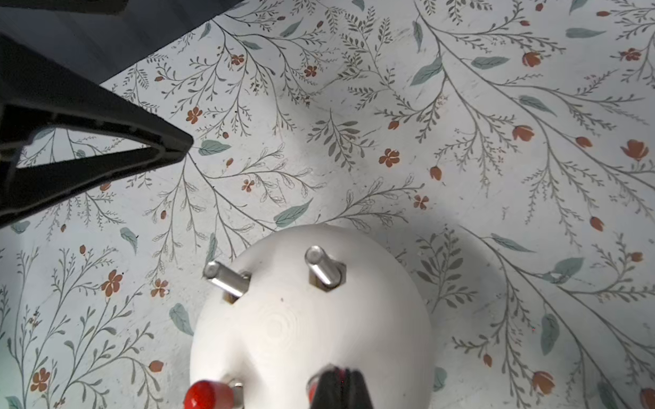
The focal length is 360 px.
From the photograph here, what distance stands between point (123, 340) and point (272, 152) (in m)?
0.18

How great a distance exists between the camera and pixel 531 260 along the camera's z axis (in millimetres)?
233

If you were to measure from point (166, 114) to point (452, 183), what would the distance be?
29.0 cm

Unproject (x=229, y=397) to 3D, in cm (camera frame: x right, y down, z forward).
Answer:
(-3.5, 6.4, 13.3)

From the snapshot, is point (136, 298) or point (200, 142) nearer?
point (136, 298)

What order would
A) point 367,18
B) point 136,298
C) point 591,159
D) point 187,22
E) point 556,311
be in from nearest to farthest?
point 556,311, point 591,159, point 136,298, point 367,18, point 187,22

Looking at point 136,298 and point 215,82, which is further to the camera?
point 215,82

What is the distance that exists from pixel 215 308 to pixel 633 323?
0.771 ft

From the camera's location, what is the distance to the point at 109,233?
328mm

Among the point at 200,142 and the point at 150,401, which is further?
the point at 200,142

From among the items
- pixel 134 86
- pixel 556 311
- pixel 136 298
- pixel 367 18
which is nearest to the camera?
pixel 556 311

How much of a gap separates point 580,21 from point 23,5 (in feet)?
1.29

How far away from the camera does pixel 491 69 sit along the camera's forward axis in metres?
0.30

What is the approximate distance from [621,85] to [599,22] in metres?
0.07

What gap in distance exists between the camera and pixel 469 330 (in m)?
0.23

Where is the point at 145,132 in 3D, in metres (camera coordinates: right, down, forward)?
(-0.067, -0.025, 0.136)

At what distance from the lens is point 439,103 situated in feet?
0.99

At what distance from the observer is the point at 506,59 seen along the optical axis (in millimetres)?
303

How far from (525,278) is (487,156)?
9.0cm

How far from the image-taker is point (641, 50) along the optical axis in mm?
274

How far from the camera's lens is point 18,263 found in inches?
13.32

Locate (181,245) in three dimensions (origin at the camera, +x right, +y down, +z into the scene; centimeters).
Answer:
(-11.9, 3.1, 30.4)

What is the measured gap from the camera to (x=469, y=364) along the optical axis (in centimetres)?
21.9
